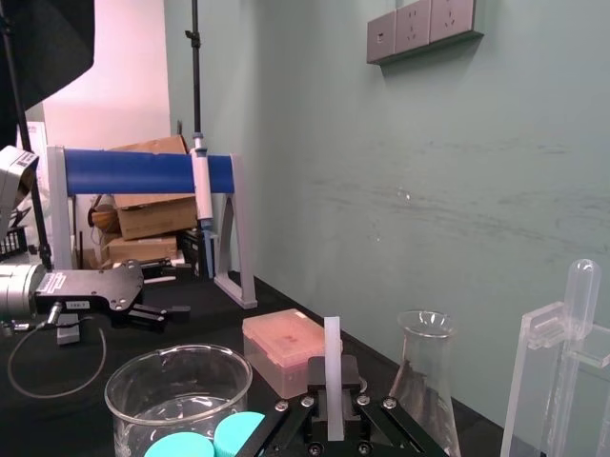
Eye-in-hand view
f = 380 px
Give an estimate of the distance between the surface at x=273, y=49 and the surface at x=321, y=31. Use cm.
approx 28.8 cm
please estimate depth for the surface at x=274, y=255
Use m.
Somewhere near 1.389 m.
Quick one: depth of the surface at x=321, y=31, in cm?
Looks like 102.7 cm.
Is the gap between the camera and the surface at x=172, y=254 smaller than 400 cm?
Yes.
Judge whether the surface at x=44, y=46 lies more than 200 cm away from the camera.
No.
